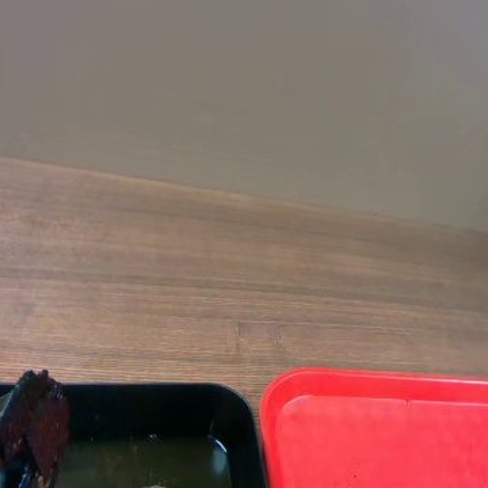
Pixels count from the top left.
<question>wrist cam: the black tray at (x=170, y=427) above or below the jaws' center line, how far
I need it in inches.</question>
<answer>Down 5.7in</answer>
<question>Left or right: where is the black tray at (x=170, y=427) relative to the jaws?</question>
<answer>Left</answer>
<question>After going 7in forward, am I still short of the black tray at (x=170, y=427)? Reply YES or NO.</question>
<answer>NO</answer>
